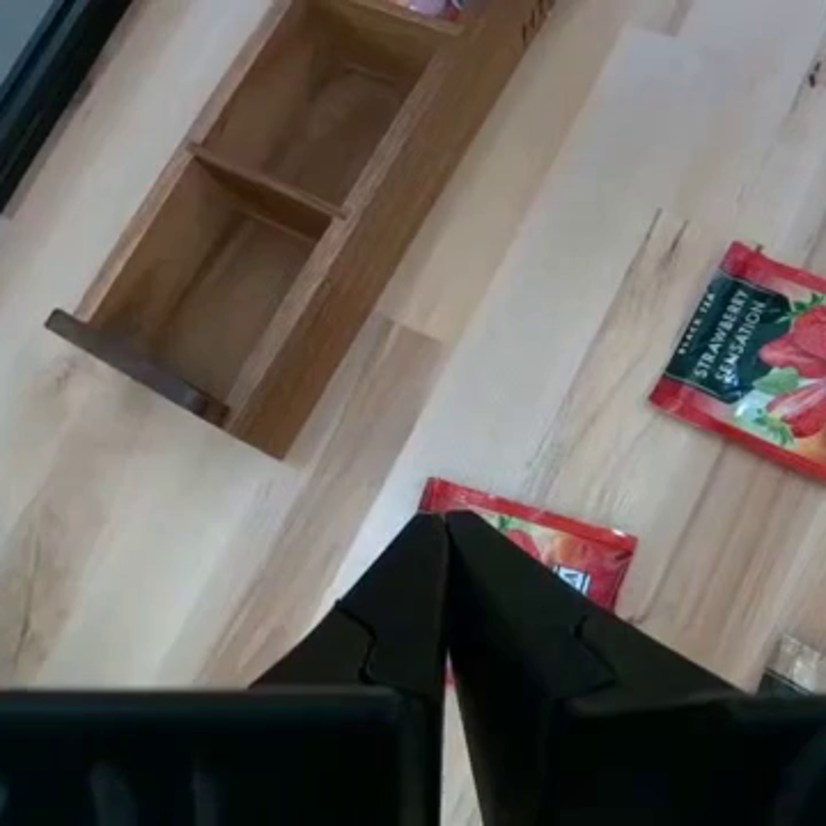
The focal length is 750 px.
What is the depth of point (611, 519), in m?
0.251
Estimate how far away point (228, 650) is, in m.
0.271
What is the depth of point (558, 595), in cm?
7.7
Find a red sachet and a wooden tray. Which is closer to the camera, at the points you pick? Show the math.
Red sachet: pixel (806, 363), depth ≈ 24.4 cm
Wooden tray: pixel (235, 290), depth ≈ 30.1 cm
Depths: 24.4 < 30.1
Closer: red sachet
